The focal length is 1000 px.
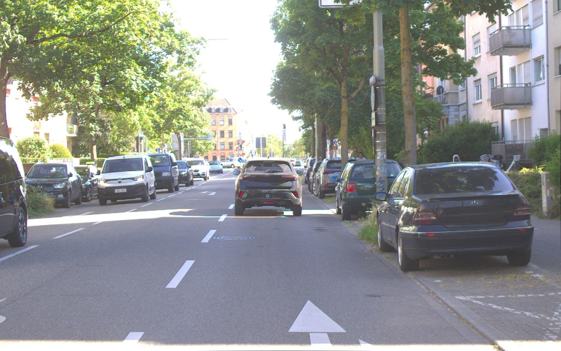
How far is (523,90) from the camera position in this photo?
159 ft

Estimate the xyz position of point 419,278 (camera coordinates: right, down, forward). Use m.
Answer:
(1.79, 1.34, 12.74)

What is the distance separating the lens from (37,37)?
101 ft

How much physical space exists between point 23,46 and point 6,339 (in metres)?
22.8

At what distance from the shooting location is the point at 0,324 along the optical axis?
359 inches

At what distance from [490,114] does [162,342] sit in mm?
54011

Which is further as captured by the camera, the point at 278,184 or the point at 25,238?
the point at 278,184

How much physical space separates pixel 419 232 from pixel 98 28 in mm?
20733

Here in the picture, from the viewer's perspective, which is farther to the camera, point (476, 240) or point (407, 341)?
point (476, 240)

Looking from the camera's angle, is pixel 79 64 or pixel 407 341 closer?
pixel 407 341

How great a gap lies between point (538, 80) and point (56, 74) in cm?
2686

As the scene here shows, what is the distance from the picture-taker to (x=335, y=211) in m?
27.8

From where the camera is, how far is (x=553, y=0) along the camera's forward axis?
46.1 meters

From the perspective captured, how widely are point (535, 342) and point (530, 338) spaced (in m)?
0.28

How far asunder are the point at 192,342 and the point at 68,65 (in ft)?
82.2

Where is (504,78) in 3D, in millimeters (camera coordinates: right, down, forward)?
(12850, -5276, 57012)

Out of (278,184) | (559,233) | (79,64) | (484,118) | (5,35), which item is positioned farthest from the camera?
(484,118)

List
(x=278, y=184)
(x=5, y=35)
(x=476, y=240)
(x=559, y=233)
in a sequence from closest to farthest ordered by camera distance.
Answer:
(x=476, y=240)
(x=559, y=233)
(x=278, y=184)
(x=5, y=35)

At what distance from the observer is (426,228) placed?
12.5m

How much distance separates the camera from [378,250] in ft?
53.4

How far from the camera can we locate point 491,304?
33.8 feet

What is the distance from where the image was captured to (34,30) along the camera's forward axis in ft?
101

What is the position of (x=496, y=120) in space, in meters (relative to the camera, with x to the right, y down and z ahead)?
(12.70, -2.96, 58.24)
